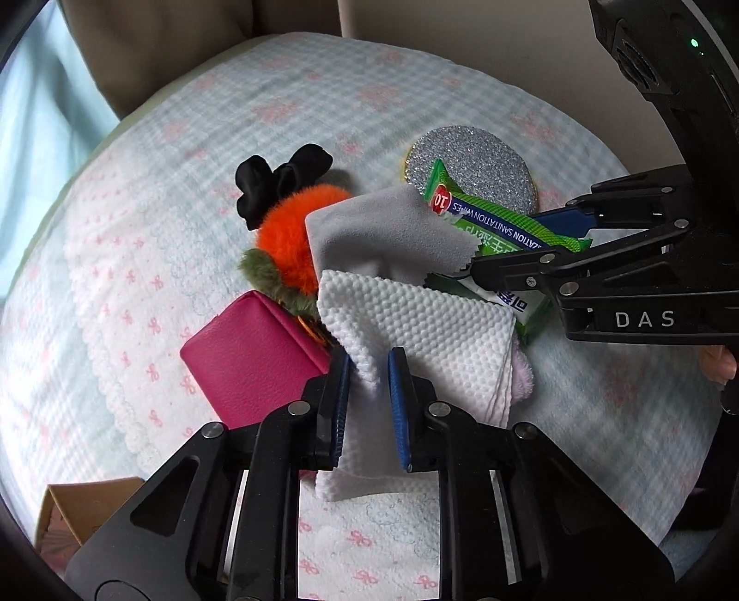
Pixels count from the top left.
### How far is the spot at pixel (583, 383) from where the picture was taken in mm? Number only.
140

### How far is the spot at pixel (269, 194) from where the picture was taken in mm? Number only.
164

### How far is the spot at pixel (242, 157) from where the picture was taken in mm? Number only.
226

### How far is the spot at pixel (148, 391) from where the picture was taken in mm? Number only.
158

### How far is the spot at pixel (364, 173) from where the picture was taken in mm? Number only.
209

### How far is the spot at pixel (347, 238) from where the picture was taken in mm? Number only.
125

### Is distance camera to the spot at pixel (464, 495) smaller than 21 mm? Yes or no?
no

